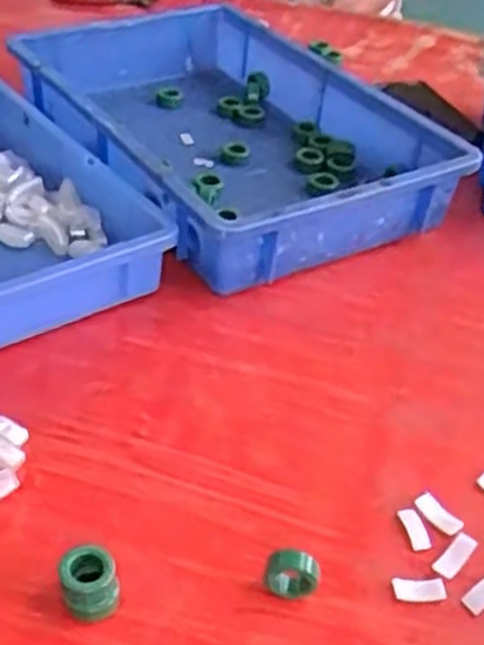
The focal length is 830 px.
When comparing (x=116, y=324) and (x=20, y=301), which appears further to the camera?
(x=116, y=324)

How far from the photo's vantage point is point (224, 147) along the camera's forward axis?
87.9 cm

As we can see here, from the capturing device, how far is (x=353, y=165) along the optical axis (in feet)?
2.830

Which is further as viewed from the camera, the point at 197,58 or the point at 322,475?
the point at 197,58

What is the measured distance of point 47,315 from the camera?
616 mm

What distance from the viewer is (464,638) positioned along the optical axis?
1.518ft

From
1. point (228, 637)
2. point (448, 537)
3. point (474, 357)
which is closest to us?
point (228, 637)

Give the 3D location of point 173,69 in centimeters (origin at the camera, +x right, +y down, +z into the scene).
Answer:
(-8.3, -30.3, 101.4)

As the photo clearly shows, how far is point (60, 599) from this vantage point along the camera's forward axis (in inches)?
18.02

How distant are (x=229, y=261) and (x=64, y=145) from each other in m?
0.232

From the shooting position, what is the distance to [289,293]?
0.709 metres

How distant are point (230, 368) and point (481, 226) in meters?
0.341

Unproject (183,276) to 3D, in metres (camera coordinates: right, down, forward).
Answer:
(-0.050, -0.038, 0.706)

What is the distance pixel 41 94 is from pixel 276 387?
43.3 cm

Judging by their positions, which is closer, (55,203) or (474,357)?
(474,357)

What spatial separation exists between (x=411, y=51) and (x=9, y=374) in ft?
2.753

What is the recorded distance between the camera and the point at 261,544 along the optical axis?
19.64 inches

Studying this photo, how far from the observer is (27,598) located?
0.456 meters

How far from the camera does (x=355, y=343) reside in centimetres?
65.7

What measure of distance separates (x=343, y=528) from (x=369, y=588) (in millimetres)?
42

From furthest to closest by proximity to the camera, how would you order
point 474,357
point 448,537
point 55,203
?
point 55,203 > point 474,357 > point 448,537

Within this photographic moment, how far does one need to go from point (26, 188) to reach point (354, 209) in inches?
11.46

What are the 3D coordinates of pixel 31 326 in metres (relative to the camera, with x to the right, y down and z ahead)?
(-0.158, 0.003, 0.616)
